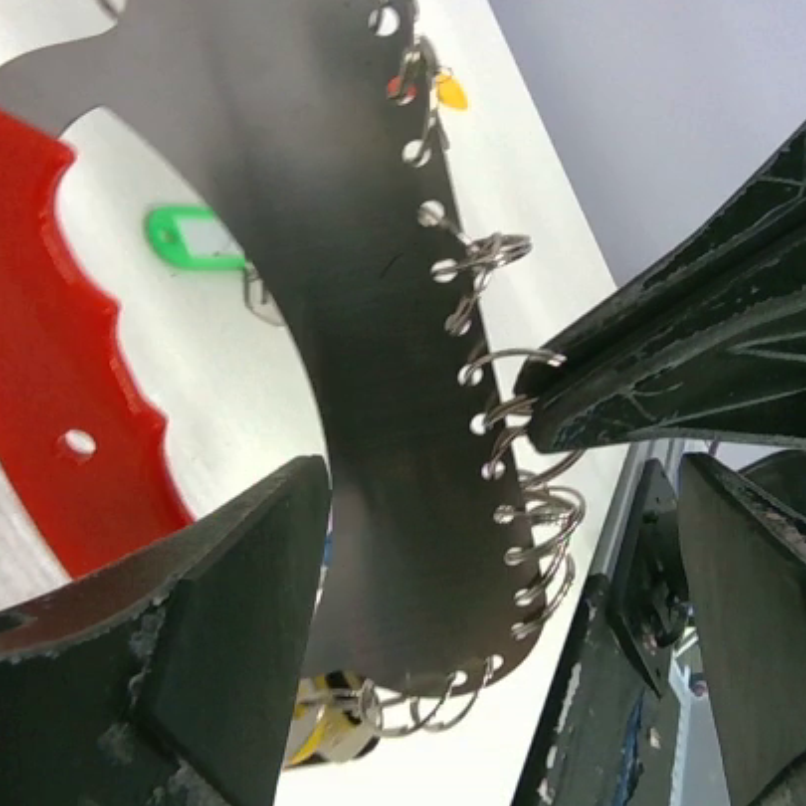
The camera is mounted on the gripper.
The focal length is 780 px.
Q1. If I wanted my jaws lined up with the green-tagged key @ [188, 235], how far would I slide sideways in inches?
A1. left: 4.1

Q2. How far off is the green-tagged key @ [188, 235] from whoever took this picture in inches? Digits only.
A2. 10.0

